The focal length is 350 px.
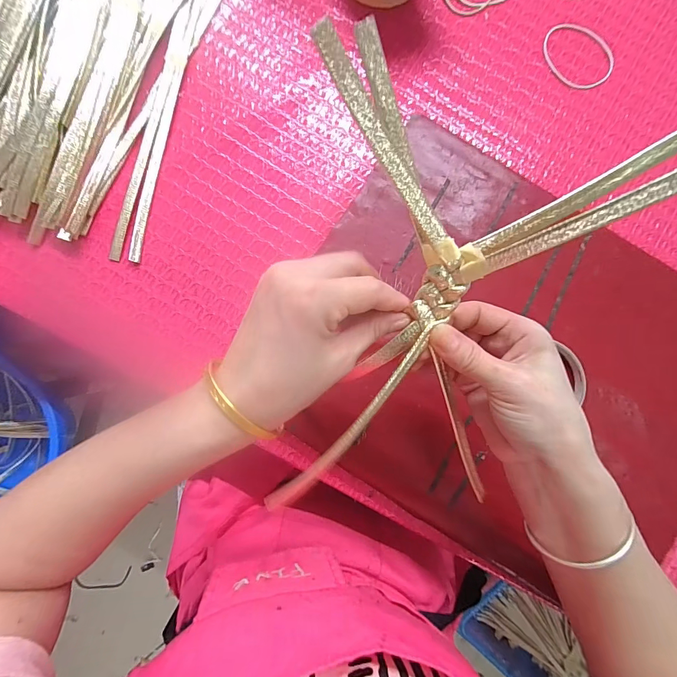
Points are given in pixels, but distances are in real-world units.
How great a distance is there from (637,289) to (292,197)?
12.99 inches

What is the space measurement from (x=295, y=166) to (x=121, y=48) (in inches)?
7.32

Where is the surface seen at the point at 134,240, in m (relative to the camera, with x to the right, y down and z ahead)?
(-0.189, -0.091, 0.324)

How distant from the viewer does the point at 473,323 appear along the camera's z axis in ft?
0.67

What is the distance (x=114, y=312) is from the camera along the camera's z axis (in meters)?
0.32

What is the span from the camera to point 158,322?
0.32 meters

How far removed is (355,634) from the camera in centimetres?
19.1

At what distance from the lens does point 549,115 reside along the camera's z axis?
0.35 metres

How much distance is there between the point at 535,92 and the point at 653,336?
26.0 centimetres

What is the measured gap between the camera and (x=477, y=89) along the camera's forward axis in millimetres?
346

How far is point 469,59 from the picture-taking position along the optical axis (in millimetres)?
347

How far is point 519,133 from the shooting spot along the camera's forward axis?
344 millimetres

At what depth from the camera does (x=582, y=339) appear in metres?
0.31

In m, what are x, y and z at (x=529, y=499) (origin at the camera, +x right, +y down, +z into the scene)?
(0.114, 0.095, 0.207)

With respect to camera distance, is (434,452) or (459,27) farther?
(459,27)

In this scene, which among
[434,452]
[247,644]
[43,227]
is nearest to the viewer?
[247,644]

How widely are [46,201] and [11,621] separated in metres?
0.32

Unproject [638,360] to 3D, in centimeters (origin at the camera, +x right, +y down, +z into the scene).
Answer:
(26.5, 1.9, 30.8)

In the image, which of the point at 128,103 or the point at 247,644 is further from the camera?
the point at 128,103

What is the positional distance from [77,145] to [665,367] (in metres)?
0.56

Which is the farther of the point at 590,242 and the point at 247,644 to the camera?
the point at 590,242

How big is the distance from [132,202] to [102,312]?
0.348 ft

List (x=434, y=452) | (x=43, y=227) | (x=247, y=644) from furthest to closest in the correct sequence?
(x=43, y=227) → (x=434, y=452) → (x=247, y=644)
